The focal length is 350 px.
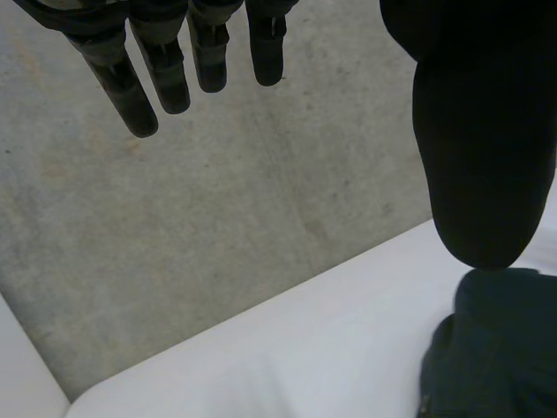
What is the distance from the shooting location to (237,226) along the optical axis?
733 millimetres

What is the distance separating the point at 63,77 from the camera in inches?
24.06

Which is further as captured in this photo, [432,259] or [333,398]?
[432,259]

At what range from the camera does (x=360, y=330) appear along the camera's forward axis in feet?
1.816

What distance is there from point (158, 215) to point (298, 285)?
1.109 ft

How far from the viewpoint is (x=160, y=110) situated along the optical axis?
66.2 centimetres

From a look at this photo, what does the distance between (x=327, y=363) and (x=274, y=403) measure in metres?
0.095

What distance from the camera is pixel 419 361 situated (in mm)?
455

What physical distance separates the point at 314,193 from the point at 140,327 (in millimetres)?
463

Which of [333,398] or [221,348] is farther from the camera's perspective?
[221,348]

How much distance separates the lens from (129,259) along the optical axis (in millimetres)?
683

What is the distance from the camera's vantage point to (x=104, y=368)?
69.9 cm

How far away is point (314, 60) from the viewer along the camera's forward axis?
728 millimetres

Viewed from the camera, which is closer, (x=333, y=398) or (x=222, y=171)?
(x=333, y=398)

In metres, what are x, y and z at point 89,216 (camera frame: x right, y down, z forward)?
(-0.359, 0.013, 0.653)

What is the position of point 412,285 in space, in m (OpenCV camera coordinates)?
(0.238, 0.135, 0.612)

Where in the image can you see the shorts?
(498, 350)

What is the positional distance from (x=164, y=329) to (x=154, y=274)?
12.2cm
